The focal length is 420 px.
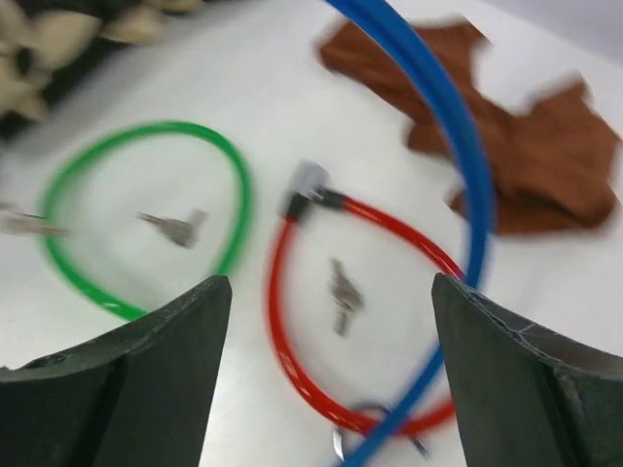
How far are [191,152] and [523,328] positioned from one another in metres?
0.400

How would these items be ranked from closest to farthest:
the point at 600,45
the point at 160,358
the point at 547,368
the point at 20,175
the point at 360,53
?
the point at 547,368
the point at 160,358
the point at 20,175
the point at 360,53
the point at 600,45

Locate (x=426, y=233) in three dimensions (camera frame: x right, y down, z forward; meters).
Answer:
(0.107, 0.000, 0.383)

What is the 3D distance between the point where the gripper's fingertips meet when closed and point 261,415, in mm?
201

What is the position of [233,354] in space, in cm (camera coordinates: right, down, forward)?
(-6.0, 9.5, 33.1)

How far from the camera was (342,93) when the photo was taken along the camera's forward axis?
18.89 inches

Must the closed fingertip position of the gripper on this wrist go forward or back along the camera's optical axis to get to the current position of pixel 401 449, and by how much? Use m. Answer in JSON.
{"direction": "forward", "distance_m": 0.143}

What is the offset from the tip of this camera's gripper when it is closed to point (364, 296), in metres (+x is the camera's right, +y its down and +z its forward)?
(0.038, 0.036, 0.203)

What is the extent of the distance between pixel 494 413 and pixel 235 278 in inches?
11.54

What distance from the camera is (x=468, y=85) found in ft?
1.528

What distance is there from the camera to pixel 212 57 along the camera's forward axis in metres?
0.516

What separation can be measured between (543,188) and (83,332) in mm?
388

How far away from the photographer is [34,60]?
0.404m

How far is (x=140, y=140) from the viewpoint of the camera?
44.9cm

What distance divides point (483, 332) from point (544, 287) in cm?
30.4

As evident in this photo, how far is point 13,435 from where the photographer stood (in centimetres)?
5.6

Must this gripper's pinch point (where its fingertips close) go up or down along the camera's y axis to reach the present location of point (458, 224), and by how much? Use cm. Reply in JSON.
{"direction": "up", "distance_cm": 2.6}

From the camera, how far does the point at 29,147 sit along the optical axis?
17.62 inches

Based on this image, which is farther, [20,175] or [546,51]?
[546,51]

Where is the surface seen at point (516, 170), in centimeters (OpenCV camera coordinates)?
(17.3, -5.3, 34.3)

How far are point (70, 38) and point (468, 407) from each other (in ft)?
1.586

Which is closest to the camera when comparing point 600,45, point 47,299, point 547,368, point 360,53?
point 547,368

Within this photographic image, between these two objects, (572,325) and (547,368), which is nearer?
(547,368)

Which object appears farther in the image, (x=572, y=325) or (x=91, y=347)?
(x=572, y=325)

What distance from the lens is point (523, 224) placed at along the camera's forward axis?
1.200ft

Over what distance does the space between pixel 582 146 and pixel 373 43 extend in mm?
270

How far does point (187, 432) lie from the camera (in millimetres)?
107
